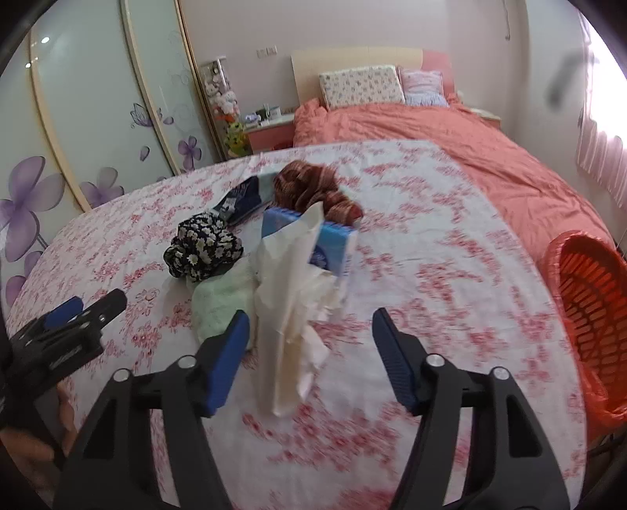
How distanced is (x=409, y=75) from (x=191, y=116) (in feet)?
6.247

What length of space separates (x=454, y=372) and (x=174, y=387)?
90 millimetres

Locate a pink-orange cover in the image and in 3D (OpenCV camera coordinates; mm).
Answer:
(489, 144), at (997, -625, 967)

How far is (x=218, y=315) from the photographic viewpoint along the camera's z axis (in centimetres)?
15.9

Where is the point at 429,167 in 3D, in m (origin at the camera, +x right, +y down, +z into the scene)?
(0.170, -0.129, 0.303)

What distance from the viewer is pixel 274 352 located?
119mm

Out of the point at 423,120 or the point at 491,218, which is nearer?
the point at 491,218

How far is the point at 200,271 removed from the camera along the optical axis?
0.616 ft

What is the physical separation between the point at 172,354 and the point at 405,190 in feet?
0.976

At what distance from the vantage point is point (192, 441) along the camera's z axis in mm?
41

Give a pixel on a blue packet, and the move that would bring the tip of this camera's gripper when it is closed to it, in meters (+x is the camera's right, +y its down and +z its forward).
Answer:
[329, 246], offset (0.010, -0.043, 0.027)

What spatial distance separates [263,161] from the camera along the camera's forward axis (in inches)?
15.44

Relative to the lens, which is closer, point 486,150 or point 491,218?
point 491,218

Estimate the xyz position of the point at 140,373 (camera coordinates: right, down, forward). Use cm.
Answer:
(-14.5, 9.9, 14.7)

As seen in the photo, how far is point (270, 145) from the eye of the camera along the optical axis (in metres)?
1.831

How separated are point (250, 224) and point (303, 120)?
1.515 m

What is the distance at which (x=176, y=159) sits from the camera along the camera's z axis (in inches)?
56.81

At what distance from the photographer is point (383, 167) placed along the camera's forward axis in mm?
316

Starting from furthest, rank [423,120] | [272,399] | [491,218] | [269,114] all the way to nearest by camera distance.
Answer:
[269,114] → [423,120] → [491,218] → [272,399]
